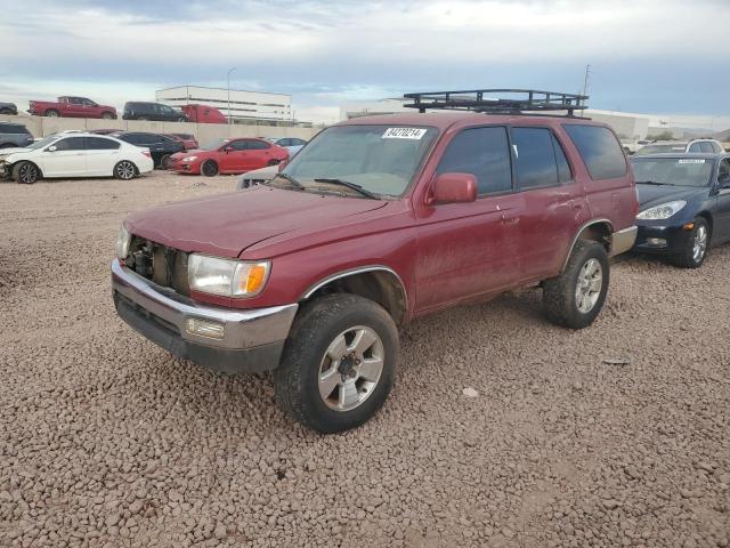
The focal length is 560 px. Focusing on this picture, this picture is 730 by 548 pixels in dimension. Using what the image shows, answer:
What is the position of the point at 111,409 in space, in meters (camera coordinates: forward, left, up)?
(3.58, 1.61, -0.86)

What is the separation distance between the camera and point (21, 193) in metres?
13.6

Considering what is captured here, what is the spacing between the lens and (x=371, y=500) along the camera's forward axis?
2.83 metres

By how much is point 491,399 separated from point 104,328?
330 cm

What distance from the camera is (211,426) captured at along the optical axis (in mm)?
3434

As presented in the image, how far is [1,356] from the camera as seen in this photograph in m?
4.25

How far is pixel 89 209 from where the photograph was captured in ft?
37.7

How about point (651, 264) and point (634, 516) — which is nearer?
point (634, 516)

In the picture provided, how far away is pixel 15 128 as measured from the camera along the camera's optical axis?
2034cm

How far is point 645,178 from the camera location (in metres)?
8.73

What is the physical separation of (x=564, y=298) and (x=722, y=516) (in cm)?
237

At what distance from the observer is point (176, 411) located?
357 centimetres

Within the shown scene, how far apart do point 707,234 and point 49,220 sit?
418 inches

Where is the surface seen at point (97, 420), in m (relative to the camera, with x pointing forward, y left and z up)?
(3.44, 1.64, -0.90)

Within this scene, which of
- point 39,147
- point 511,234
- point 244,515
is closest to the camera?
point 244,515

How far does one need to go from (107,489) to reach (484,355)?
2.90 m

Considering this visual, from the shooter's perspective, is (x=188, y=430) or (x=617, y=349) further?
(x=617, y=349)

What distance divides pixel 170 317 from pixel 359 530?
1494mm

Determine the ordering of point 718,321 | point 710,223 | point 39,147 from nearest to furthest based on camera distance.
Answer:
point 718,321, point 710,223, point 39,147

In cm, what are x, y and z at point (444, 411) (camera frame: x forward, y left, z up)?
(371, -52, -90)

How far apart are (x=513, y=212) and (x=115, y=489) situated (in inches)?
124

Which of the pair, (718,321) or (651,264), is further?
(651,264)

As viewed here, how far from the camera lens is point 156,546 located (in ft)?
8.21
